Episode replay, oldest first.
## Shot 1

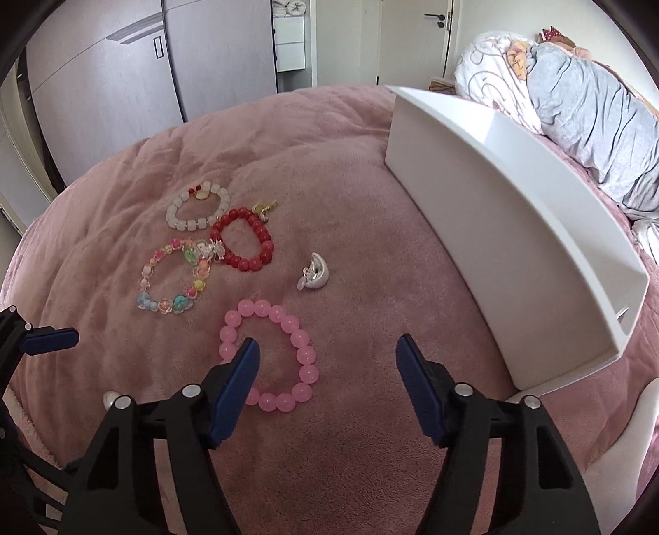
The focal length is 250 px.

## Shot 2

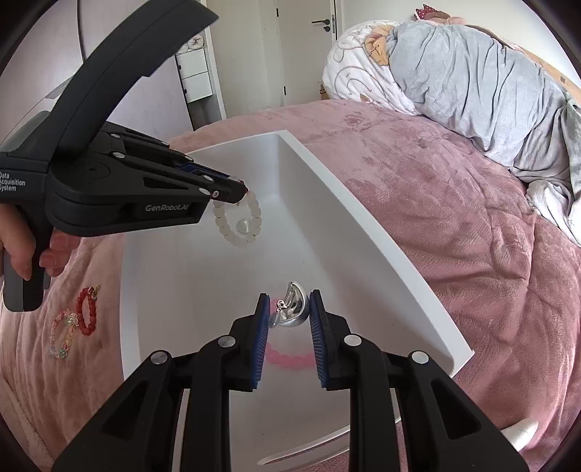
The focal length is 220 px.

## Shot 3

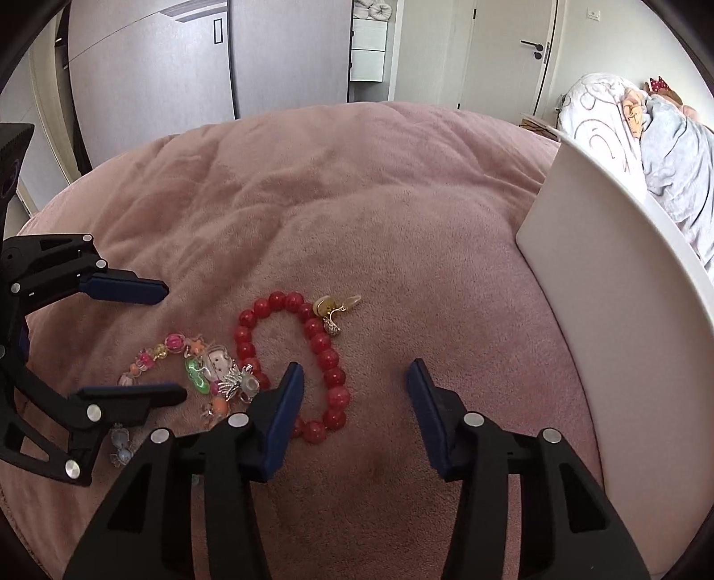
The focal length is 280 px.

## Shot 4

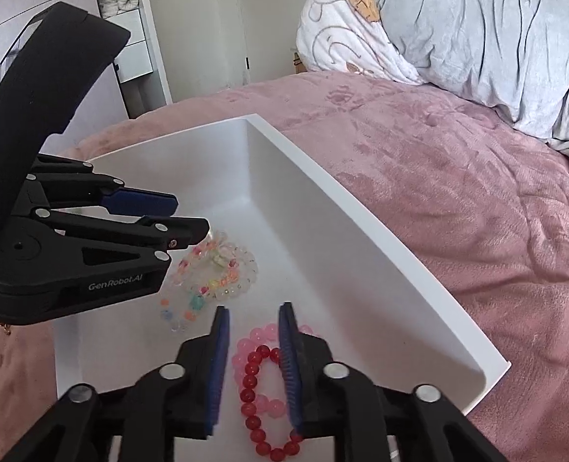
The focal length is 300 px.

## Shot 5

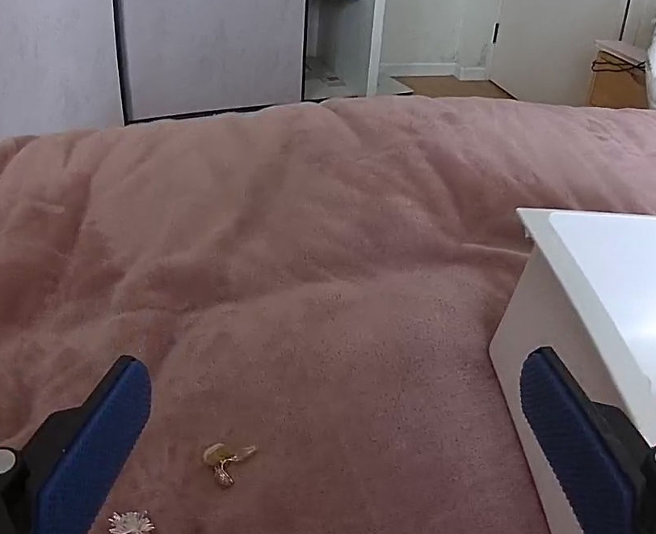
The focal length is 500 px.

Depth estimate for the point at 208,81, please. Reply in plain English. About 1.480m.
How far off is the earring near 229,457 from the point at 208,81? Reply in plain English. Somewhere around 1.472m.
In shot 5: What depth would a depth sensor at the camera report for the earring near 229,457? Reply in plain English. About 0.219m.
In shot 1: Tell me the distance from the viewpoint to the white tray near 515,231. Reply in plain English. Its depth is about 0.118m.
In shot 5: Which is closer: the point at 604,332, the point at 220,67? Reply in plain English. The point at 604,332 is closer to the camera.
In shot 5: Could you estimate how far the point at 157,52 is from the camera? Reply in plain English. Roughly 1.360m.
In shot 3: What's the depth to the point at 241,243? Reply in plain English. Somewhere near 0.161m.
